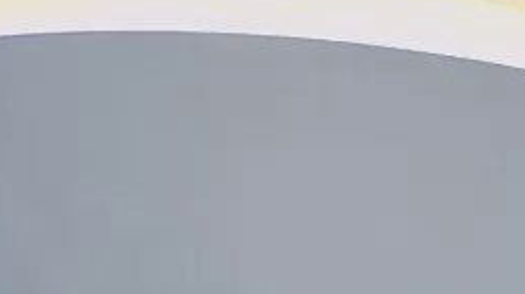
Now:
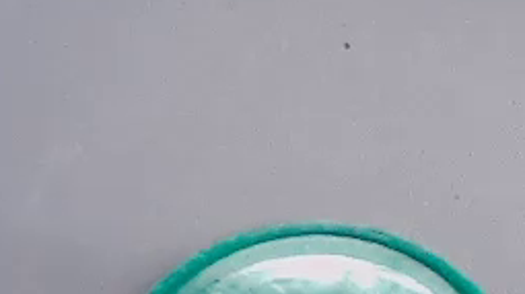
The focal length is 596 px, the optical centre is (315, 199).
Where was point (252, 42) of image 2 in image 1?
out of view
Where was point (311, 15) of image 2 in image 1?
out of view
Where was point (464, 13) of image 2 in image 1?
out of view
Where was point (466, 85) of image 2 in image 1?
out of view
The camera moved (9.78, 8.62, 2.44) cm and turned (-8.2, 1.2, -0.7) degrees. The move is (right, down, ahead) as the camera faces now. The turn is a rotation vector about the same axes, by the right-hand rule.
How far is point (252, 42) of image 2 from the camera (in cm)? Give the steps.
Match in image 1: out of view, so can't triangulate
Depth by eye ~ 11.5 cm
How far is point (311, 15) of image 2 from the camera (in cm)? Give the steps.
Match in image 1: out of view, so can't triangulate
Depth by eye ~ 11.5 cm
